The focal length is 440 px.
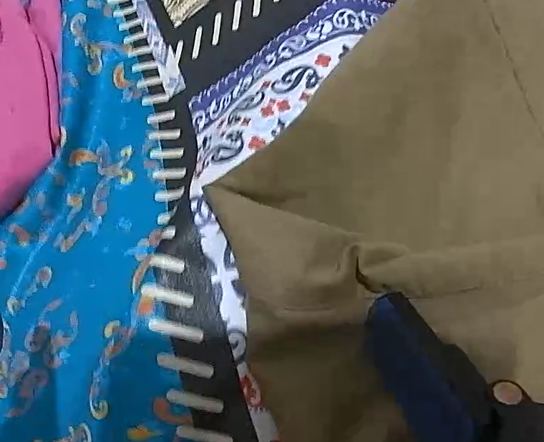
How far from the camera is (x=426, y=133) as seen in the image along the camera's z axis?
12.0 centimetres

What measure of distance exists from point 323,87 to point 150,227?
0.221 feet

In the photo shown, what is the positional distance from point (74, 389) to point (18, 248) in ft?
0.231

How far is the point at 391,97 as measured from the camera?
11.8cm

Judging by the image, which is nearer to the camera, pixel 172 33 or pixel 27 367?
pixel 27 367

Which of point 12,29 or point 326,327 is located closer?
point 326,327

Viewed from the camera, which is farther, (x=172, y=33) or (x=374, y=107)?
(x=172, y=33)

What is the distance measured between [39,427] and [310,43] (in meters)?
0.151

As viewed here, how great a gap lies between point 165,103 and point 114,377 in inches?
4.03

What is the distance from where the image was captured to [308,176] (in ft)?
0.380

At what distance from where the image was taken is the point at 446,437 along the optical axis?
0.074 meters

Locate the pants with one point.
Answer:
(504, 215)

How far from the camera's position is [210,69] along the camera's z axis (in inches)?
6.07

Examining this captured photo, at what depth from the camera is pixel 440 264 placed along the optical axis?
0.358 feet

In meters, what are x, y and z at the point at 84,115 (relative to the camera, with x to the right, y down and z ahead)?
(-0.078, -0.044, 0.170)

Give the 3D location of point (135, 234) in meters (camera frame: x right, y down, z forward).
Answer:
(-0.043, 0.005, 0.134)

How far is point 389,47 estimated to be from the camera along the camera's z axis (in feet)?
0.392

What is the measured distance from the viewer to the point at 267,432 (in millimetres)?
98
